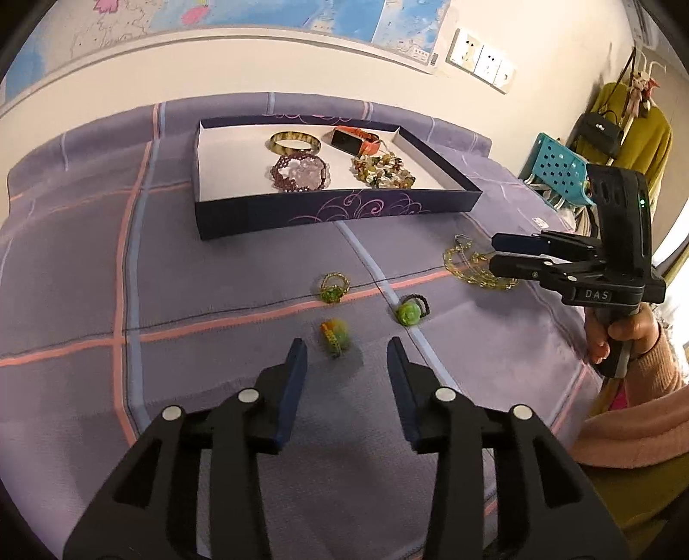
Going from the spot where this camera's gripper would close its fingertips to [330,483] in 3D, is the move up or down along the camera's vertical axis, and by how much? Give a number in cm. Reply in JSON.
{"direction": "down", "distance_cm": 5.7}

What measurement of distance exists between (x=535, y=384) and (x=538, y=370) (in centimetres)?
1.6

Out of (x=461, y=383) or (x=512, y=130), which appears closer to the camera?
(x=461, y=383)

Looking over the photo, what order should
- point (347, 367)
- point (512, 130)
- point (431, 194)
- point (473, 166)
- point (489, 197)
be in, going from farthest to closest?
point (512, 130), point (473, 166), point (489, 197), point (431, 194), point (347, 367)

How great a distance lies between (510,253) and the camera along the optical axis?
0.752 ft

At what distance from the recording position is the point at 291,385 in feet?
0.28

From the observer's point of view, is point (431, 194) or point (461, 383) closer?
point (461, 383)

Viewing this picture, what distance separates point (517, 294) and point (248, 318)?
0.23m

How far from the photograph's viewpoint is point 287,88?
325 millimetres

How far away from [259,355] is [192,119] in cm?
34.2

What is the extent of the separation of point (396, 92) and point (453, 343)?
0.46 metres

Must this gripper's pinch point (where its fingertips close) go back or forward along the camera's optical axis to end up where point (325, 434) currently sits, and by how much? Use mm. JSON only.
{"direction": "back", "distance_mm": 22}

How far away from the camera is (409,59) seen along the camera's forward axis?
0.35 meters

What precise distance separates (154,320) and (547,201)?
3.547 feet

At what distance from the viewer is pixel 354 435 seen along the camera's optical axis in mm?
111

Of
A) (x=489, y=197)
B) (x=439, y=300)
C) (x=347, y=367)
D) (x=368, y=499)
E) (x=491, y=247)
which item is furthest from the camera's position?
(x=489, y=197)

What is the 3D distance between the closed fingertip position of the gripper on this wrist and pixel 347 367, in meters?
0.01

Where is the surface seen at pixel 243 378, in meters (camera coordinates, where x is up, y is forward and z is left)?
(-0.048, 0.115, 0.050)

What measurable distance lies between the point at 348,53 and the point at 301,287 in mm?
397

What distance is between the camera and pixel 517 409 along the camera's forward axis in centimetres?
6.2

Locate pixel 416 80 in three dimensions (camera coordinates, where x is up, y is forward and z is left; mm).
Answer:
(382, 393, -135)

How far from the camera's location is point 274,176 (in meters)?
0.22

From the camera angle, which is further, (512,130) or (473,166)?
(512,130)

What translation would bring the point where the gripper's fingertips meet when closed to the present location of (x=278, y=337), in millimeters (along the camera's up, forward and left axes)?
(3, 5, 36)

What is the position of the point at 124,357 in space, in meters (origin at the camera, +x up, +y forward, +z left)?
(-0.041, 0.098, 0.116)

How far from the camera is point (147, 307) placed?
0.12 meters

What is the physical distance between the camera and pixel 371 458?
0.344ft
